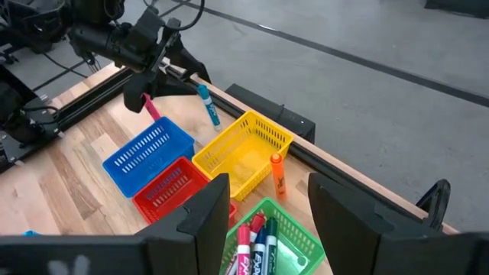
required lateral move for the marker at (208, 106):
Left.
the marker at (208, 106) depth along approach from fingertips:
38.7 cm.
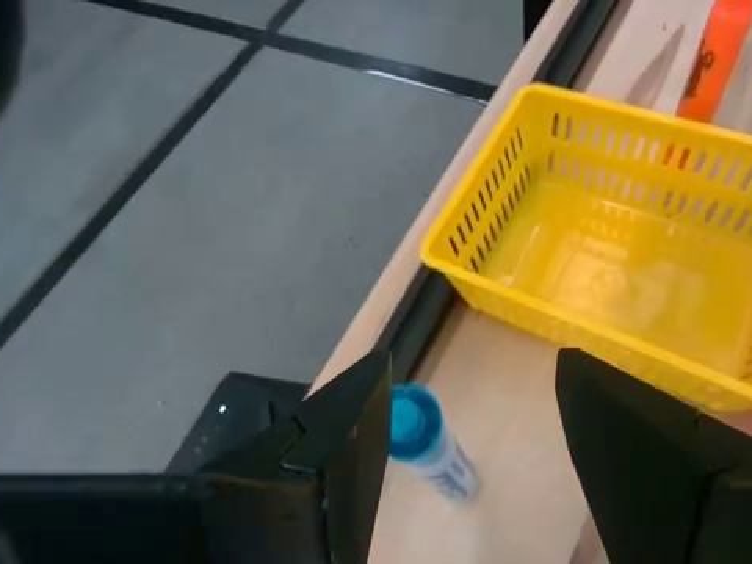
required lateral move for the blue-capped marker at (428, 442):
Left.
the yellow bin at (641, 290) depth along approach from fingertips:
13.5 cm.
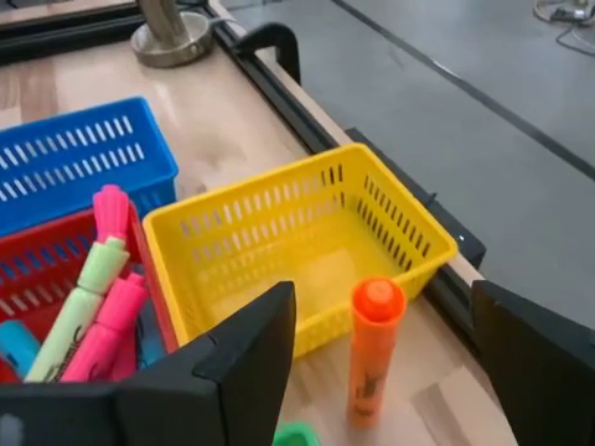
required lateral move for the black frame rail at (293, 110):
Left.
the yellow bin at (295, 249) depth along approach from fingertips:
16.9 cm.
